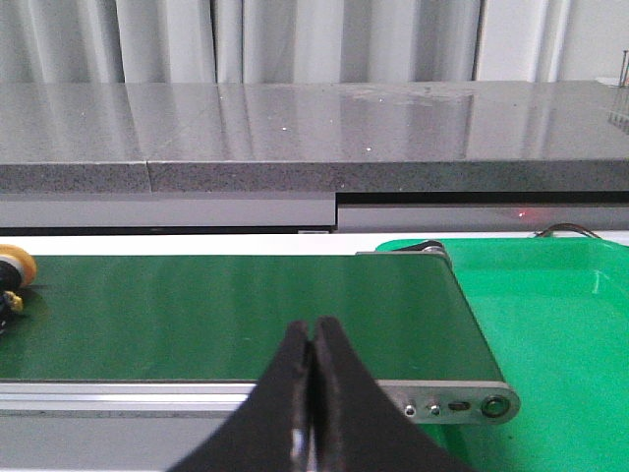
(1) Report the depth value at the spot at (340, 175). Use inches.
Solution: 22.6 inches
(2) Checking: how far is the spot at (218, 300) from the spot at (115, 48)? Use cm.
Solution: 95.3 centimetres
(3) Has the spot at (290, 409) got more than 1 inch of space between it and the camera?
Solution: Yes
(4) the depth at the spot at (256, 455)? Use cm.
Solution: 6.3 centimetres
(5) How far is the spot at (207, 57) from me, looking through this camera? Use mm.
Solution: 1088 millimetres
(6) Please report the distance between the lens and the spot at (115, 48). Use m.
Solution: 1.104 metres
